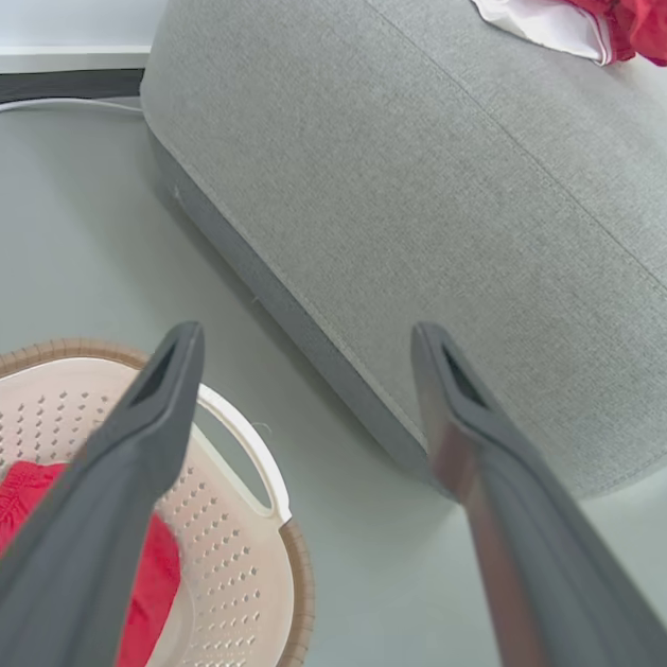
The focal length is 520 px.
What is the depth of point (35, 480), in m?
0.308
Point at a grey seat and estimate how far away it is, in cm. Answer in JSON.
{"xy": [429, 172], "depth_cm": 31.8}
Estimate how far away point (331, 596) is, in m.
0.390
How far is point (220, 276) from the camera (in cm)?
51.8
